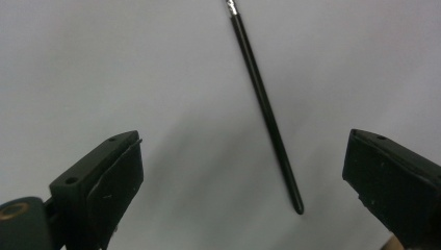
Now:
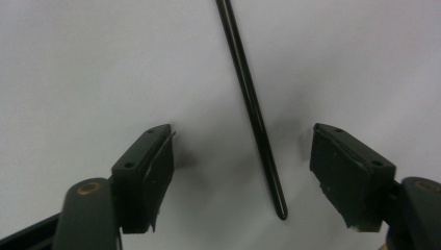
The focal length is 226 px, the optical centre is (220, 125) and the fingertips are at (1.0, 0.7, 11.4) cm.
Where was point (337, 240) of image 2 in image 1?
[361, 232]
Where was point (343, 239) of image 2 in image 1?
[367, 231]
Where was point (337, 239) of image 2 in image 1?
[361, 231]
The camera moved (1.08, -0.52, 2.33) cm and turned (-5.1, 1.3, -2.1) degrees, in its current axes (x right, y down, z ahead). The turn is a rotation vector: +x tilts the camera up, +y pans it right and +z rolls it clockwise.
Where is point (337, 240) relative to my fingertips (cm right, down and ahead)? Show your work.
Match in image 1: (361, 232)
Lens distortion: small
Without the rotation = (361, 232) rotated by (5.1, -1.3, 2.1) degrees = (345, 212)
Shift in y = 212 − 240 = -28 px
Pixels from centre = 212 − 125 = 87 px
Depth = (focal length × move down − pixels from centre × move ahead) ÷ shift = (226 × (-0.52) − 87 × 2.33) ÷ (-28) = (-117.52 − 202.71) ÷ (-28) = -320.23 ÷ (-28) = 11.4 cm
Right of the camera = (x − centre x) × depth ÷ focal length = (337 − 220) × 11.4 ÷ 226 = 5.9 cm
Down from the camera = (y − centre y) × depth ÷ focal length = (240 − 125) × 11.4 ÷ 226 = 5.8 cm
From the fingertips = (right, down, depth) − fingertips = (5.9, 5.8, 11.4) − (1.0, 0.7, 11.4) = (4.9, 5.1, 0.0) cm
Between the fingers? no
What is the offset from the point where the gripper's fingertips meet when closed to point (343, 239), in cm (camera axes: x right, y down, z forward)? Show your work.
Match in image 1: (367, 231)
Lens distortion: small
Without the rotation = (367, 231) rotated by (5.1, -1.3, 2.1) degrees = (351, 211)
Shift in y = 211 − 239 = -28 px
Pixels from centre = 211 − 125 = 86 px
Depth = (focal length × move down − pixels from centre × move ahead) ÷ shift = (226 × (-0.52) − 86 × 2.33) ÷ (-28) = (-117.52 − 200.38) ÷ (-28) = -317.9 ÷ (-28) = 11.4 cm
Right of the camera = (x − centre x) × depth ÷ focal length = (343 − 220) × 11.4 ÷ 226 = 6.2 cm
Down from the camera = (y − centre y) × depth ÷ focal length = (239 − 125) × 11.4 ÷ 226 = 5.8 cm
From the fingertips = (right, down, depth) − fingertips = (6.2, 5.8, 11.4) − (1.0, 0.7, 11.4) = (5.2, 5.1, 0.0) cm
Between the fingers? no
